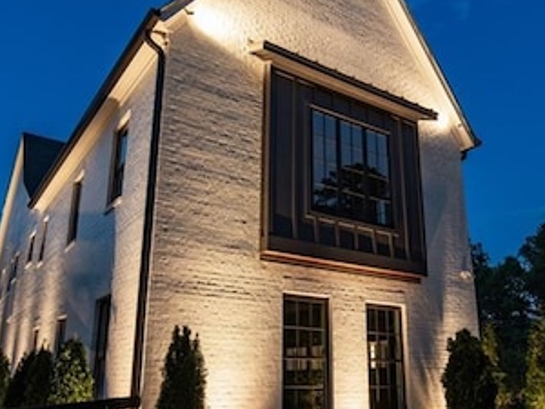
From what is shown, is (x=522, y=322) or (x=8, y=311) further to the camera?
(x=522, y=322)

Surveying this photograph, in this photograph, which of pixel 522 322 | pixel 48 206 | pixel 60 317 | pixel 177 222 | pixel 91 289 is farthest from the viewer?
pixel 522 322

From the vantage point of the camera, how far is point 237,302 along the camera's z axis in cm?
728

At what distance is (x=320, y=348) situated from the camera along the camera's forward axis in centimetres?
799

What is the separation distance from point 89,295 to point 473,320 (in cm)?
780

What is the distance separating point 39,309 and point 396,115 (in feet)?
33.3

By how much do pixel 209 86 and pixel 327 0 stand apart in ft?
12.7

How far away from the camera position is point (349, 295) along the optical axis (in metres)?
8.45

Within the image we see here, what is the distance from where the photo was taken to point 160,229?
6.95 m

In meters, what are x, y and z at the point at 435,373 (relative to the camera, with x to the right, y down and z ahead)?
(3.15, 3.28, 9.07)

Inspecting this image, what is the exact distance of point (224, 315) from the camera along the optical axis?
7123 mm

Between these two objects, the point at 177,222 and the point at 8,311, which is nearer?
the point at 177,222

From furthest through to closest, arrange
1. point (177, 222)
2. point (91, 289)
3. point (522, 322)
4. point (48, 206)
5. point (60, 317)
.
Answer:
point (522, 322)
point (48, 206)
point (60, 317)
point (91, 289)
point (177, 222)

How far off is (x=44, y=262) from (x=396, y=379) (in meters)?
9.87

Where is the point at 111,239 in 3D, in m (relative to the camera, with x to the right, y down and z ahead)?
(-2.83, 0.62, 8.54)

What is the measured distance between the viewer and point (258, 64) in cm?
873

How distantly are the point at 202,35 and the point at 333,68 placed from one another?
293 cm

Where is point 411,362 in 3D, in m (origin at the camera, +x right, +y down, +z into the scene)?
(2.62, 2.98, 8.83)

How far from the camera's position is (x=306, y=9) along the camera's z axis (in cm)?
984

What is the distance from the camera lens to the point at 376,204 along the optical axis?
30.8ft

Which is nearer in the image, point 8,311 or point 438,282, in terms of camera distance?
point 438,282

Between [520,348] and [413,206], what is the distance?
31.6 meters

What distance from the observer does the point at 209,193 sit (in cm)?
757
